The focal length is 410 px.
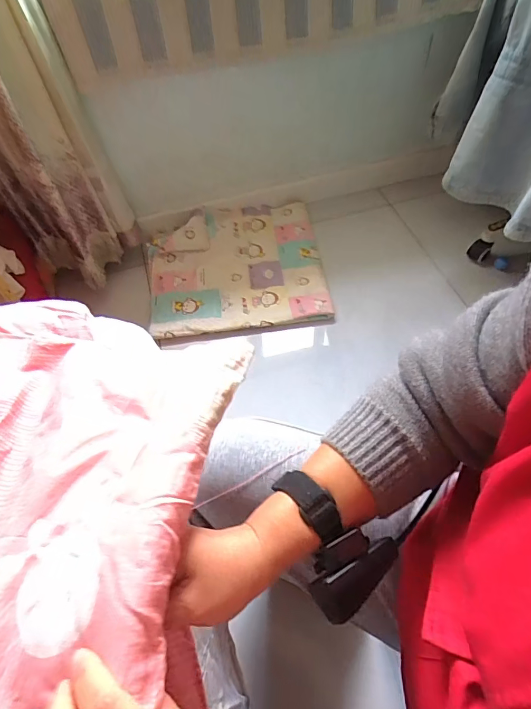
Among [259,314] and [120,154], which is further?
[120,154]

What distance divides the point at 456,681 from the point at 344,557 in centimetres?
10.3

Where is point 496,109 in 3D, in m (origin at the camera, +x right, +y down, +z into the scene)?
(0.469, -0.498, 0.839)

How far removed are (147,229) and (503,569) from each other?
4.109ft

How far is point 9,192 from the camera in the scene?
0.96 metres

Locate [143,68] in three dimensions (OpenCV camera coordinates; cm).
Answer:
(-29.7, -69.4, 100.3)

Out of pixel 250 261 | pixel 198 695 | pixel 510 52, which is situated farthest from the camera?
pixel 250 261

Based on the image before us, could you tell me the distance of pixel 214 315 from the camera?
1094mm

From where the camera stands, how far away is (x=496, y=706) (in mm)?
197

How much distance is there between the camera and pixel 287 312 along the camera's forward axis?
1068 mm

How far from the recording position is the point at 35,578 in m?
0.26

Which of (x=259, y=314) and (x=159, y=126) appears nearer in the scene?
(x=259, y=314)

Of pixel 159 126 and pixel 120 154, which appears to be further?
pixel 120 154

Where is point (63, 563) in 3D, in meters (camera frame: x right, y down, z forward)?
(-0.125, 0.129, 0.256)

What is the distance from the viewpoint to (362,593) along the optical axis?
0.978 ft

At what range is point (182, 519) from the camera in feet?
0.85

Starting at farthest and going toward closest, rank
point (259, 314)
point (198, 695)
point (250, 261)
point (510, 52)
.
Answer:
point (250, 261)
point (259, 314)
point (510, 52)
point (198, 695)

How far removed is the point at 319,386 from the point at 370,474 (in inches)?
46.84

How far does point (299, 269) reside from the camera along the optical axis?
3.841 ft

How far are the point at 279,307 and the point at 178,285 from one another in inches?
11.52

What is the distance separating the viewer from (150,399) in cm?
33.9

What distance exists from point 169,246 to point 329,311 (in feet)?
1.68

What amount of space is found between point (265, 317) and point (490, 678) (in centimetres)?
90.9
